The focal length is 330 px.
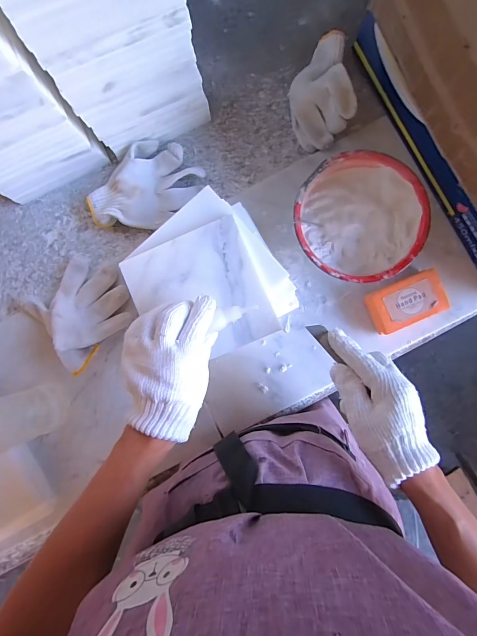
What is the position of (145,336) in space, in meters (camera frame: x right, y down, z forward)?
(-0.089, 0.018, 0.314)

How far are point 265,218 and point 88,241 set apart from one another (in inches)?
10.63

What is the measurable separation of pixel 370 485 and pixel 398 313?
0.698 ft

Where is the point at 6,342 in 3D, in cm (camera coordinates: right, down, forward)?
(-34.4, 3.6, 48.3)

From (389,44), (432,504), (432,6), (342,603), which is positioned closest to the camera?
(342,603)

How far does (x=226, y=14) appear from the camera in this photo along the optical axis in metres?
0.499

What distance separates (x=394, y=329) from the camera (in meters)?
0.427

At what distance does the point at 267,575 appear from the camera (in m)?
0.182

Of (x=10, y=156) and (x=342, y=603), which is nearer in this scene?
(x=342, y=603)

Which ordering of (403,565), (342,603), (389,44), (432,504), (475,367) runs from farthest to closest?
(475,367) → (389,44) → (432,504) → (403,565) → (342,603)

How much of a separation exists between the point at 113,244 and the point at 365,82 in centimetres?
44.2

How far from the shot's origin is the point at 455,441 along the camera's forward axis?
1.145m

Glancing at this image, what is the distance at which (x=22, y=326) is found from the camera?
1.568 ft

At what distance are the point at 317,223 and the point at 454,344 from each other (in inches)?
38.60

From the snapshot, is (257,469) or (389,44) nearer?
(257,469)

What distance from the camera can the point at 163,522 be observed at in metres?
0.329

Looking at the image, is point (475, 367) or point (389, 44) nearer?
point (389, 44)

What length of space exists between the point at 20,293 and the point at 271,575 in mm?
505

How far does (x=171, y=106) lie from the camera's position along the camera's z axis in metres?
0.438

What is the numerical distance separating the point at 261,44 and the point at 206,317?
0.450 m

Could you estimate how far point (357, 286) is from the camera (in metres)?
0.464

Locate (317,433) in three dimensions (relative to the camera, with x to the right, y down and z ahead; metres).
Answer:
(0.091, 0.133, 0.375)

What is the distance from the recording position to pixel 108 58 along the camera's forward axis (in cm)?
33.7
